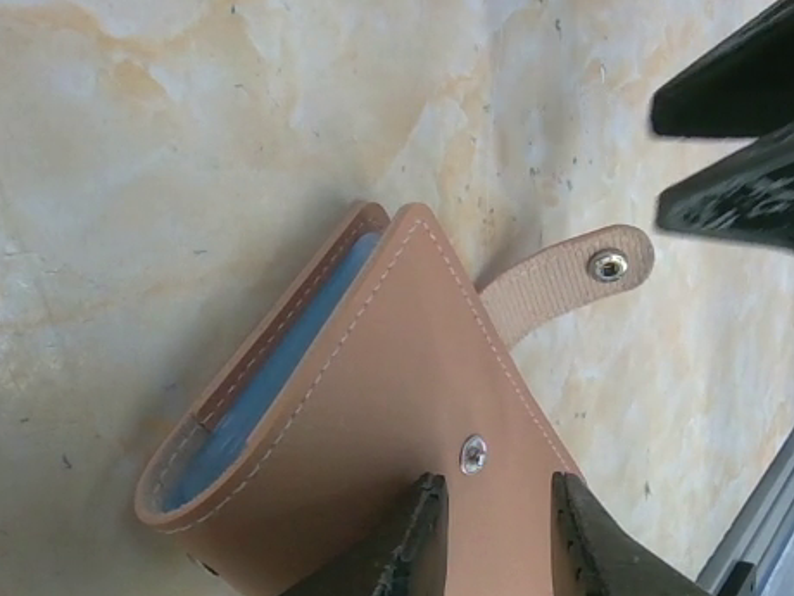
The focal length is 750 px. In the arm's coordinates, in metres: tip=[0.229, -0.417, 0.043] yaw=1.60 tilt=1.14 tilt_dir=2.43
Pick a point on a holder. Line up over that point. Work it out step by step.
Holder: pixel (392, 396)
Spot straight below the gripper: (377, 469)
Error right in the image ~ -0.018 m, ignoring height (the point only appears right of the landing spot because of the viewpoint)
Error up in the image ~ 0.021 m
Image right, in the arm's axes = (cos(yaw), sin(yaw)) = (cos(1.60), sin(1.60)) = (-0.029, 1.000)
Image up, in the arm's axes = (-sin(yaw), cos(yaw)) = (-1.000, -0.029)
Move = error right * image right + error up * image up = -0.018 * (-0.029, 1.000) + 0.021 * (-1.000, -0.029) = (-0.020, -0.019) m
Goal = tip + move = (0.229, -0.417) + (-0.020, -0.019) = (0.209, -0.436) m
Length of the move = sqrt((-0.020)**2 + (-0.019)**2) = 0.028 m
Already lined up (within 0.02 m)? 0.028 >= 0.02, so no
